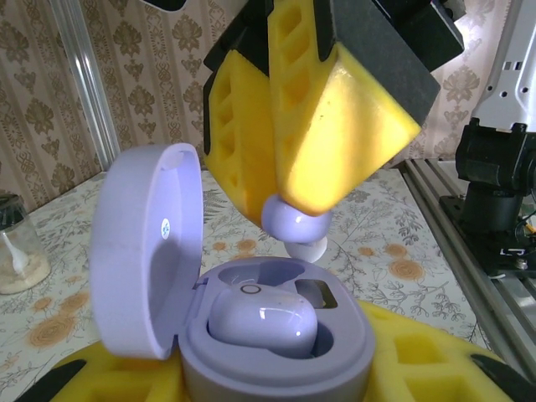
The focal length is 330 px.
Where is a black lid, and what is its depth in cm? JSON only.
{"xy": [12, 208], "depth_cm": 38.1}
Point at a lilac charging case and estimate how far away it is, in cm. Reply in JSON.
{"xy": [136, 293], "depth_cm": 4.7}
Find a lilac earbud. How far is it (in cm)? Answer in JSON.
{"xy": [252, 314], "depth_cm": 5.9}
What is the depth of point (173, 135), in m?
0.804
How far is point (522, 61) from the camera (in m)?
0.343
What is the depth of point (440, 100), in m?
0.672
